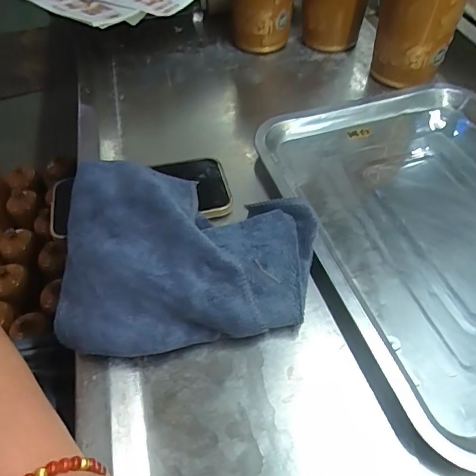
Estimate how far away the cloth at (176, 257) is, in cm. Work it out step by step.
Opposite edges: (65, 261), (311, 261)
Real span ≈ 19.3 cm
Span in the image = 311 - 65 = 246 px
Focal length ≈ 420 px
Depth = focal length × real span / span in the image = 420 × 19.3 / 246 = 33.0 cm
